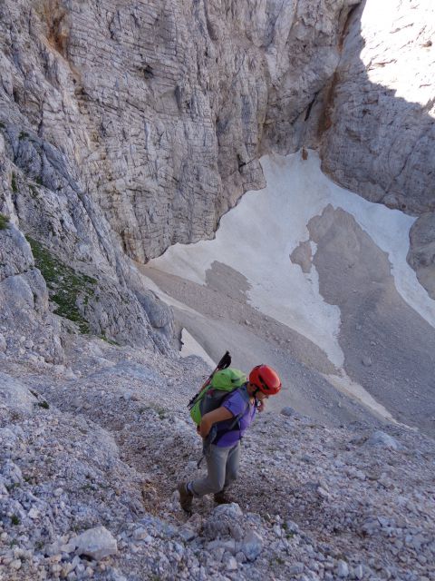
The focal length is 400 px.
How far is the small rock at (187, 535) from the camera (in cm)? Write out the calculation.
Endpoints: (179, 534), (196, 534)
Real size ≈ 22.7 cm
Size in pixels = 196 − 179 = 17 px
Depth = focal length × real size / size in pixels = 400 × 22.7 / 17 = 534.1 cm
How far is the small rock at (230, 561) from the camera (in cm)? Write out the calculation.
Endpoints: (230, 554), (230, 571)
Real size ≈ 19.4 cm
Size in pixels = 571 − 554 = 17 px
Depth = focal length × real size / size in pixels = 400 × 19.4 / 17 = 456.5 cm
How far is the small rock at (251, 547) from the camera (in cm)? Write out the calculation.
Endpoints: (251, 530), (251, 561)
Real size ≈ 38.9 cm
Size in pixels = 561 − 530 = 31 px
Depth = focal length × real size / size in pixels = 400 × 38.9 / 31 = 501.9 cm
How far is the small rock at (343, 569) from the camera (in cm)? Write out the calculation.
Endpoints: (342, 560), (342, 578)
Real size ≈ 22.2 cm
Size in pixels = 578 − 560 = 18 px
Depth = focal length × real size / size in pixels = 400 × 22.2 / 18 = 493.3 cm
